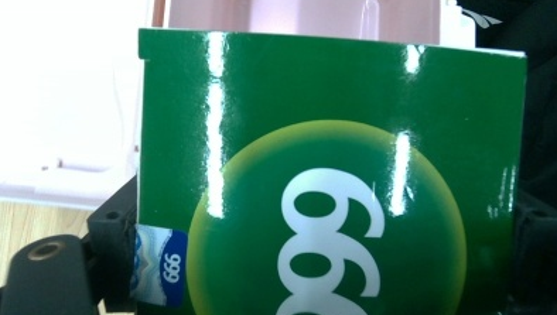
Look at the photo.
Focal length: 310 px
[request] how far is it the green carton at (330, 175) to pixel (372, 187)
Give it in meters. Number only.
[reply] 0.009
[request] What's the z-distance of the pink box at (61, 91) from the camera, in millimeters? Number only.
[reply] 209
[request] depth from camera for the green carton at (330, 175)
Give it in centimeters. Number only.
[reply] 6.6
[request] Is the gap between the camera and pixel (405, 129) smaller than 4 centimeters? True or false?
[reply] false
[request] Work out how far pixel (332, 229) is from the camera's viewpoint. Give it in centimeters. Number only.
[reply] 6.7
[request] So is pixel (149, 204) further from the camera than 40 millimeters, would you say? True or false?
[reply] true
